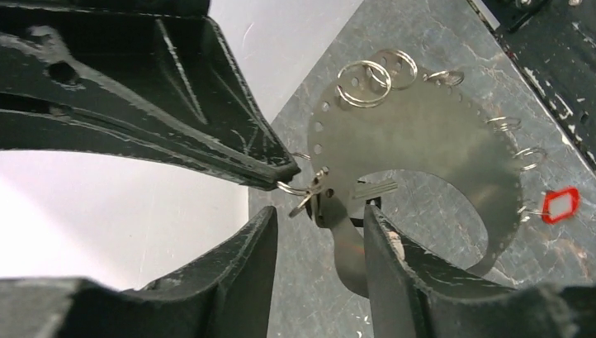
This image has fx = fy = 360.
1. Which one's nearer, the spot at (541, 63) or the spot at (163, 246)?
the spot at (541, 63)
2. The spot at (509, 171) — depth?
15 cm
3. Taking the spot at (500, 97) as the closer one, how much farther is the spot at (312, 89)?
43 cm
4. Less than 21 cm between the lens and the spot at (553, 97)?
no
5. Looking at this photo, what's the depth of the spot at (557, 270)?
30 cm
